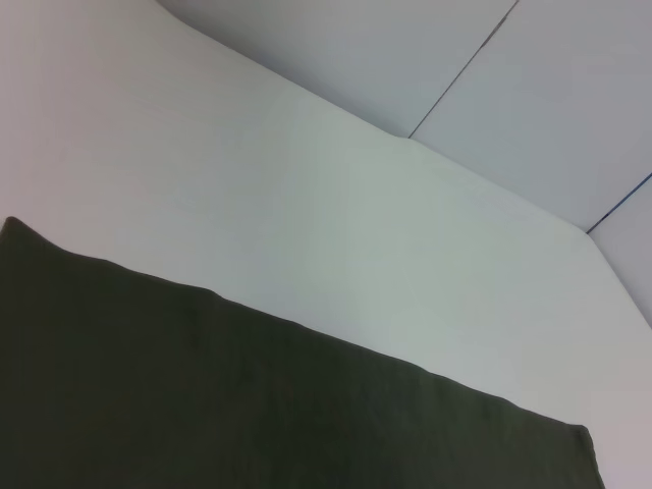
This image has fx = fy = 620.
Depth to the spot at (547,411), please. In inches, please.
22.6 in.

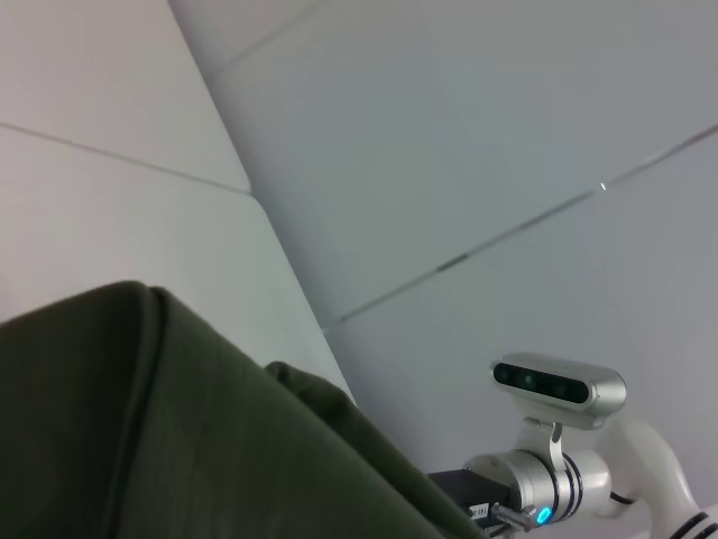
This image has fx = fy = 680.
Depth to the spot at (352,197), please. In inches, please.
34.6 in.

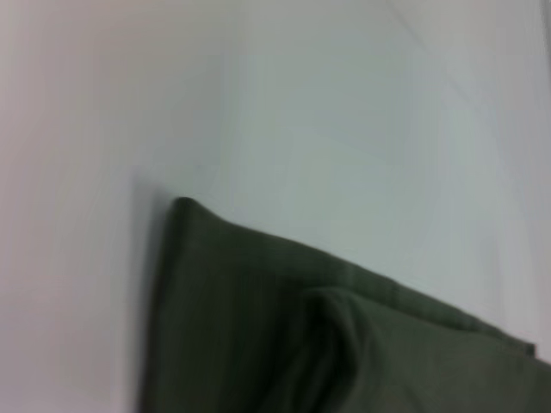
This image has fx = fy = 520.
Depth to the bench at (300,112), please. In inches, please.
12.4 in.

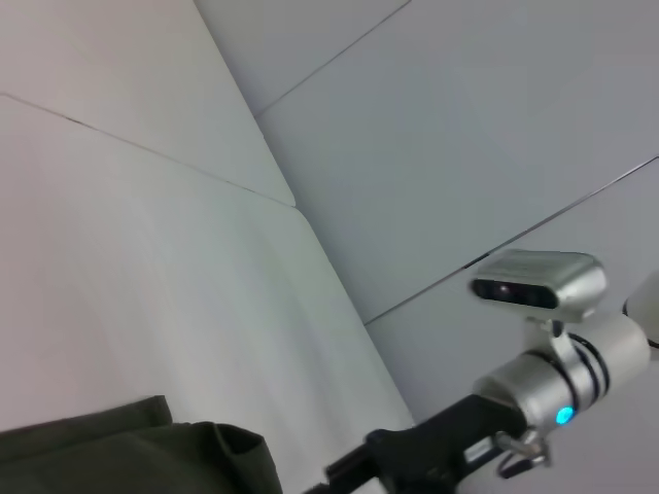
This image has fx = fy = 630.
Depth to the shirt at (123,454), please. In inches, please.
13.9 in.

